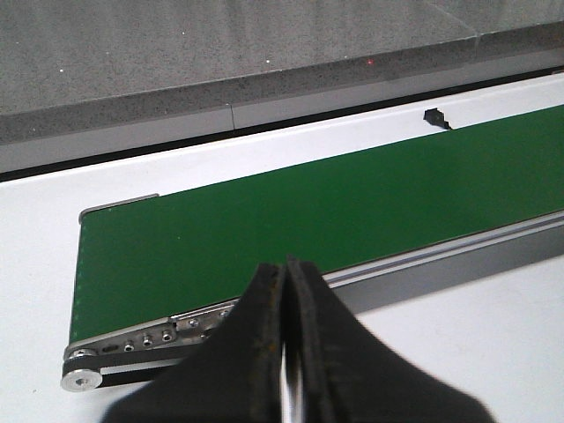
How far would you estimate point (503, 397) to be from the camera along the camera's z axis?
1.123 feet

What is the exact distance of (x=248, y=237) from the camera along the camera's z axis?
0.398 m

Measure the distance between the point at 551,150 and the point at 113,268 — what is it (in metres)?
0.451

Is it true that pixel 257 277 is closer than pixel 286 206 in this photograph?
Yes

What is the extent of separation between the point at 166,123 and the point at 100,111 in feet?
0.277

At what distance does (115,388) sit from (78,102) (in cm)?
35.5

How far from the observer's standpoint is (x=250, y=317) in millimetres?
87

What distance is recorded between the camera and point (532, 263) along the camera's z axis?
1.434 feet

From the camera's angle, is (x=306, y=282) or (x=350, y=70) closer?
(x=306, y=282)

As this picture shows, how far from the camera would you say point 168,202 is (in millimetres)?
442

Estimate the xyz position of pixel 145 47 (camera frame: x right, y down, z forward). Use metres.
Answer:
(-0.211, -0.223, 0.671)

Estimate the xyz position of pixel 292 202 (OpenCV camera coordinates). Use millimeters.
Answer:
(9, 10, 430)

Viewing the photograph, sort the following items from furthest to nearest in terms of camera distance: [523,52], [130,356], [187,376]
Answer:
[523,52], [130,356], [187,376]

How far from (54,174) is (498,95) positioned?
67.1 centimetres

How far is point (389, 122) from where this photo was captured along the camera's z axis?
2.111ft

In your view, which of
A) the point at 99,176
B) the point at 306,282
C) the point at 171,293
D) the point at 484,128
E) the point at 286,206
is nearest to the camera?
the point at 306,282

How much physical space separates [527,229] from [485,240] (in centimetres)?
4.4

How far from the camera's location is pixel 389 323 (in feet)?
1.309

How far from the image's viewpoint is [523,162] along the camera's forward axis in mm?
447

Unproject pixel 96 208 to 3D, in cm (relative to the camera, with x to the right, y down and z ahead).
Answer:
(-18.8, 1.7, 43.8)

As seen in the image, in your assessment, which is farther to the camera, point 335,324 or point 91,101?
point 91,101

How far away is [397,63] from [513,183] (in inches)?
10.79

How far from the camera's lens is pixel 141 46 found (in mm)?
675
